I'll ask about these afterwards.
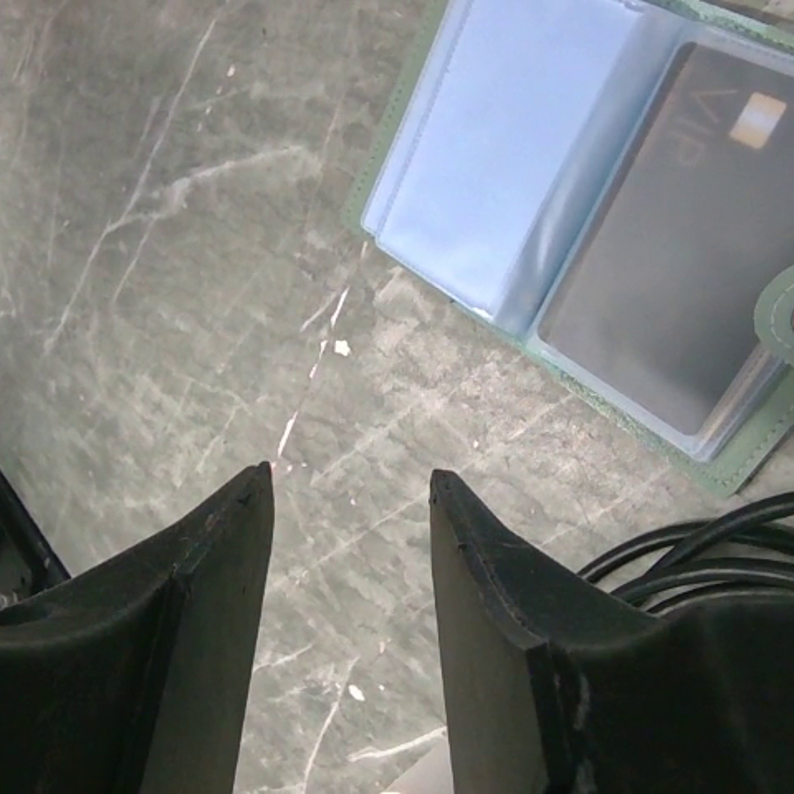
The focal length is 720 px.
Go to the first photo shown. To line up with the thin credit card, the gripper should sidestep right.
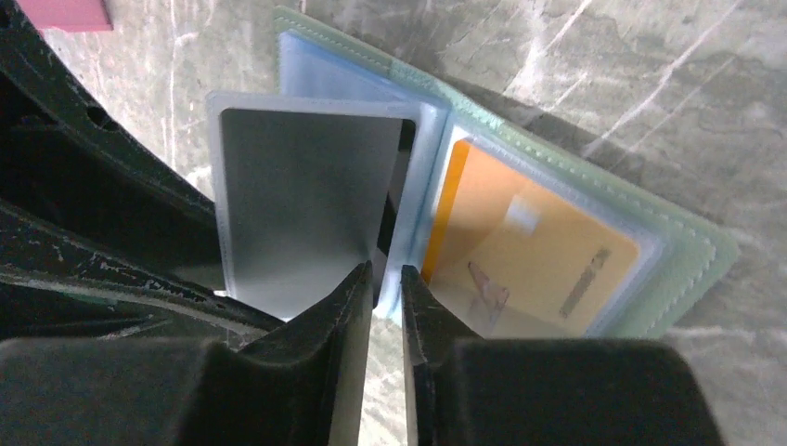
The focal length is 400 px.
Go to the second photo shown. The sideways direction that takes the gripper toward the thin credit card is right.
